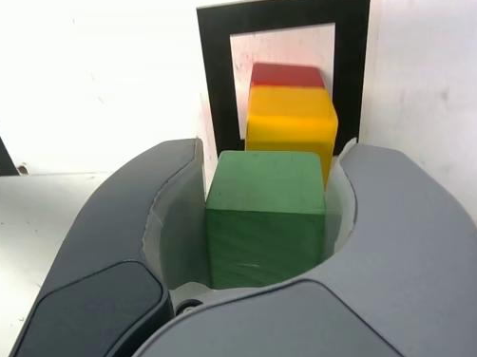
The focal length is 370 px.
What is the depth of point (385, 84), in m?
0.227
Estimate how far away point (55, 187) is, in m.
0.311
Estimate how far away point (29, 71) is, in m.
0.256
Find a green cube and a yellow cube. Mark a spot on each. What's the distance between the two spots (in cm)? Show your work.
Green cube: at (254, 243), depth: about 11.6 cm
Yellow cube: at (289, 119), depth: about 16.2 cm
Gap across the image: about 5.1 cm
Depth gap = 16.2 - 11.6 = 4.6 cm
Total distance = sqrt(gap across the image^2 + depth gap^2) = sqrt(5.1^2 + 4.6^2) = 6.9 cm
